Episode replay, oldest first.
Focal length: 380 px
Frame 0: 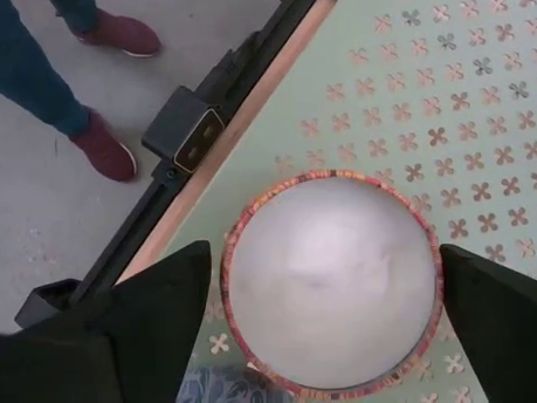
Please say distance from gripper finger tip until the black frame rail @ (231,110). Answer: 0.20 m.
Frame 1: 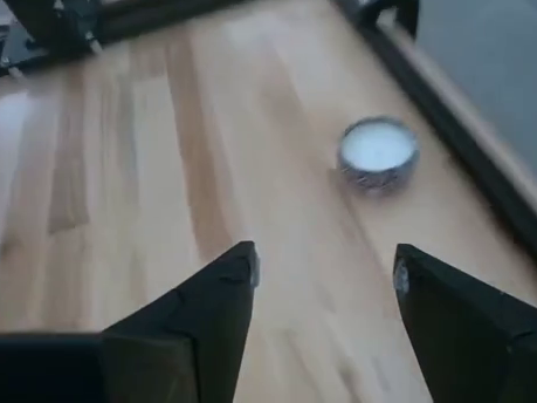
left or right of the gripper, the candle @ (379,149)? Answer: Right.
